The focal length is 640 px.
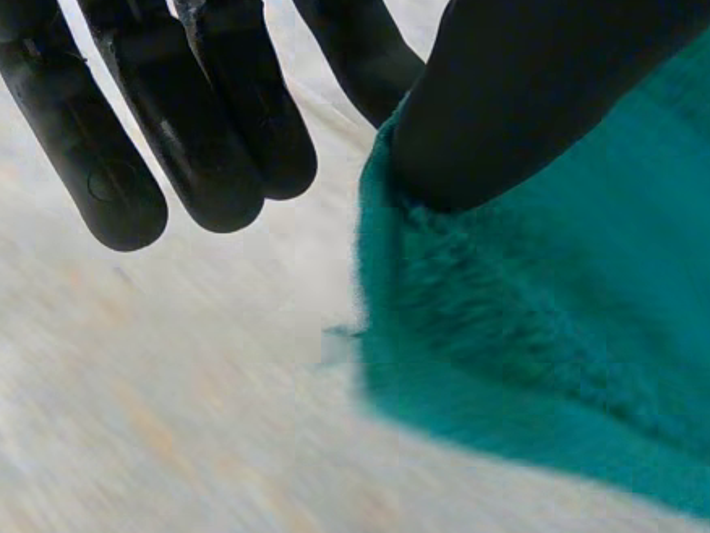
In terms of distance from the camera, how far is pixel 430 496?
1.763ft

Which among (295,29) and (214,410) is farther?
(295,29)

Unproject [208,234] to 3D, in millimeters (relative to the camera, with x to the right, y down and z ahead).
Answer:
(-151, -33, 644)

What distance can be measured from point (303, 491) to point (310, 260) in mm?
211

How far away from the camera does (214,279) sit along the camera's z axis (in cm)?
62.7

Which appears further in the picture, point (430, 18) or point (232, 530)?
point (430, 18)

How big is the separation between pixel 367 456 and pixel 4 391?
372 millimetres

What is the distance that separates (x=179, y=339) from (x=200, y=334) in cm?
2.2

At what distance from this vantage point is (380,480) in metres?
0.546

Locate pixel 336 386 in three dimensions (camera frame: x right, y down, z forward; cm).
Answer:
(-1.8, 10.7, 57.7)

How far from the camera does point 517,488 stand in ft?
1.744

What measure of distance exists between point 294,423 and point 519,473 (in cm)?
19.2

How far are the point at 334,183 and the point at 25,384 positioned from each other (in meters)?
0.373

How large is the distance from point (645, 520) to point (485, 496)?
4.66 inches

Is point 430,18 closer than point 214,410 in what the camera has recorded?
No

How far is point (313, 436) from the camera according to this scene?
565mm

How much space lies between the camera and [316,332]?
0.595 meters

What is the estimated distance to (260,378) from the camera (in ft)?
1.928

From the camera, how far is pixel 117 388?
60.3 centimetres

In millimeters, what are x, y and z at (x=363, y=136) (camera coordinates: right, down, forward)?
(9, -134, 658)

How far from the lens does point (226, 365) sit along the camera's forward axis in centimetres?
59.6
